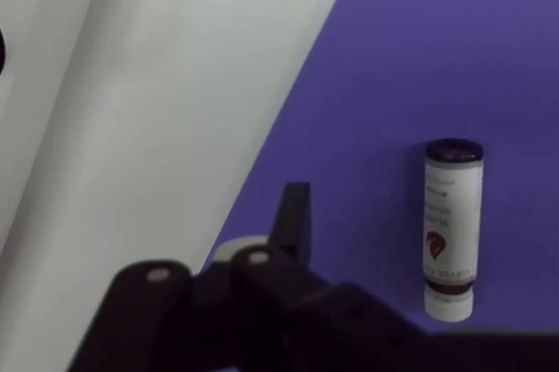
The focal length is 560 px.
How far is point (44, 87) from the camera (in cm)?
24.2
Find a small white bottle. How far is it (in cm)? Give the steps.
Position in the image: (453, 224)
Endpoints: (423, 229), (479, 231)
Apparent size = √((479 − 423)² + (231 − 229)²) = 56 px
True size ≈ 2.4 cm
Distance from the camera = focal length × true size ÷ apparent size = 560 × 2.4 ÷ 56 = 24.0 cm
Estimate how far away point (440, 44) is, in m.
0.24
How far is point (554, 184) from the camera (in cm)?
25.2
